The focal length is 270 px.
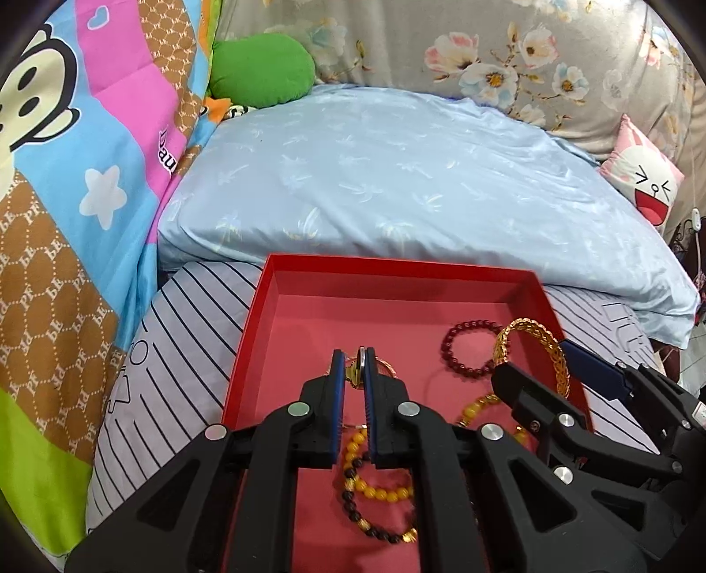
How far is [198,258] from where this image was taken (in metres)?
0.27

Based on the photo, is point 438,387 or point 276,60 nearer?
point 438,387

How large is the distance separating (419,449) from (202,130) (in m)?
0.58

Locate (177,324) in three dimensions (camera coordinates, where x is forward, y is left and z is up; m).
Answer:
(0.215, 0.164, -0.036)

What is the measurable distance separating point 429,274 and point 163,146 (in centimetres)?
36.5

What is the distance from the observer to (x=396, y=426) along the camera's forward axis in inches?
2.92

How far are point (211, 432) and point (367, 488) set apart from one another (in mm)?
122

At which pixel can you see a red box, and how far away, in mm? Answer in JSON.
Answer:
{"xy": [397, 271], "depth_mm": 223}

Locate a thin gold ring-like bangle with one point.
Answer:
(361,366)

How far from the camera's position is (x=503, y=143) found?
0.55 metres

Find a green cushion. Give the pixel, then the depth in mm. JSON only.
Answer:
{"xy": [260, 69], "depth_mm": 542}

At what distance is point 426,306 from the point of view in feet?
0.80

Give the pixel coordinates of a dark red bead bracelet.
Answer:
(467,348)

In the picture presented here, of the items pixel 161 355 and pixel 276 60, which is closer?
pixel 161 355

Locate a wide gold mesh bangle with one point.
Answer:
(530, 331)

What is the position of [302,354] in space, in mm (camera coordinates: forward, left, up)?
(206, 39, -53)

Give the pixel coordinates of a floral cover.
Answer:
(486, 44)

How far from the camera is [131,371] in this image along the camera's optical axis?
176mm

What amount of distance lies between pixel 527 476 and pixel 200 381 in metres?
0.22

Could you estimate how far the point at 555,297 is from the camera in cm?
25.6

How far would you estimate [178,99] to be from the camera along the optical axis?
265 millimetres

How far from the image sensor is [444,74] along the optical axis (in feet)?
2.25

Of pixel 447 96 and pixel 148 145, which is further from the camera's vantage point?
pixel 447 96
